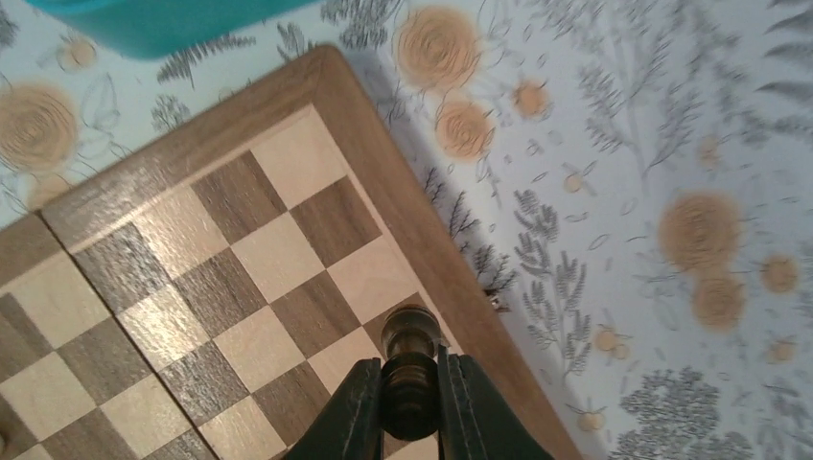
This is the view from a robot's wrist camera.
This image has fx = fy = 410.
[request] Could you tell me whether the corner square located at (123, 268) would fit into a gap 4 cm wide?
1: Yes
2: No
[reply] 1
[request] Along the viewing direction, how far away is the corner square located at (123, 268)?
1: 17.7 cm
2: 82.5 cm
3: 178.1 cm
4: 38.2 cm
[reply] 1
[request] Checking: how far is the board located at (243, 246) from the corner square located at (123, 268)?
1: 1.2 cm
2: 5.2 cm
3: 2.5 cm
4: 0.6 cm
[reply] 2
